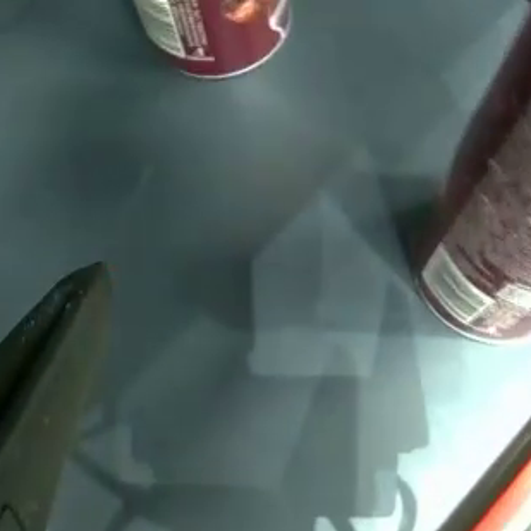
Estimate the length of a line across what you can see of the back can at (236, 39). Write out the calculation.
Actual size ~ 5.9 cm
Endpoints: (148, 39), (286, 39)
Size in the image = 286 - 148 = 138 px
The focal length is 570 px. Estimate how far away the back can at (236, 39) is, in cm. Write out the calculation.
Depth = focal length * actual size / size in the image = 570 * 5.9 / 138 = 24.4 cm
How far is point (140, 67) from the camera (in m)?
0.253
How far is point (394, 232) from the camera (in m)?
0.230
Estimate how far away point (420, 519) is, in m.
0.201
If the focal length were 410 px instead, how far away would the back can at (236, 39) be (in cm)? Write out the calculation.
Depth = focal length * actual size / size in the image = 410 * 5.9 / 138 = 17.5 cm
